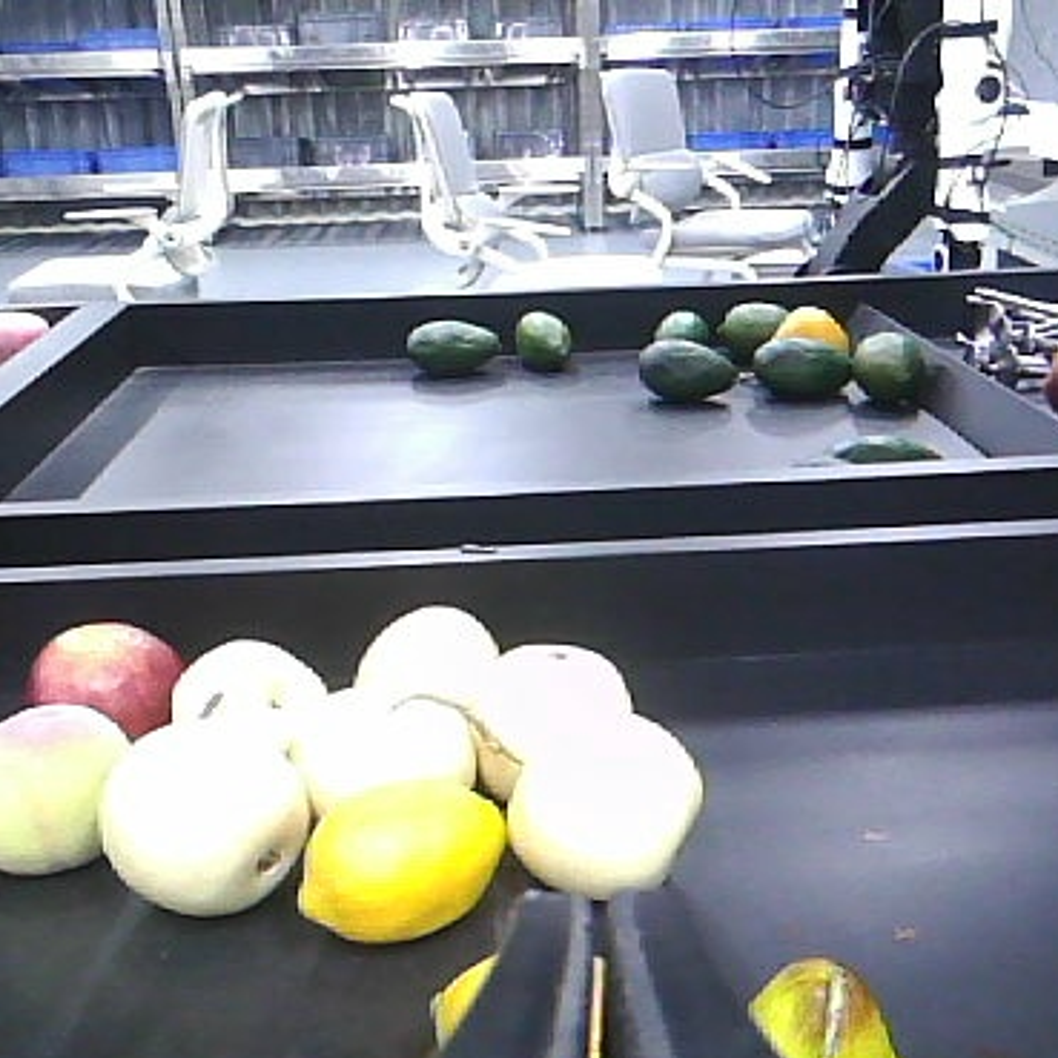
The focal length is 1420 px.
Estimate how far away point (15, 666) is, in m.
0.83
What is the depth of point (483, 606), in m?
0.83
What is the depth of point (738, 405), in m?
1.37
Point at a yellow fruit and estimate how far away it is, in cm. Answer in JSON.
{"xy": [399, 861], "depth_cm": 57.4}
